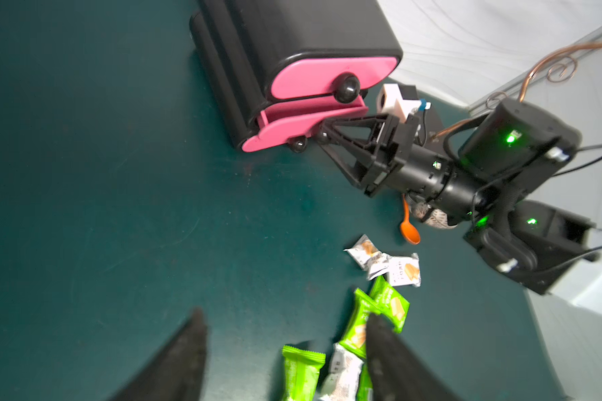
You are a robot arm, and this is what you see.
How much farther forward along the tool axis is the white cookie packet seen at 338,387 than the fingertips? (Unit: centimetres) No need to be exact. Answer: Roughly 9 centimetres.
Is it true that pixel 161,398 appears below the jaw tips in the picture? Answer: Yes.
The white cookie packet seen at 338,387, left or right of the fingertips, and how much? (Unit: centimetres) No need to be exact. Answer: 7 centimetres to the right.
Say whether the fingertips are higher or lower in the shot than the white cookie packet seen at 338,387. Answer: Higher.
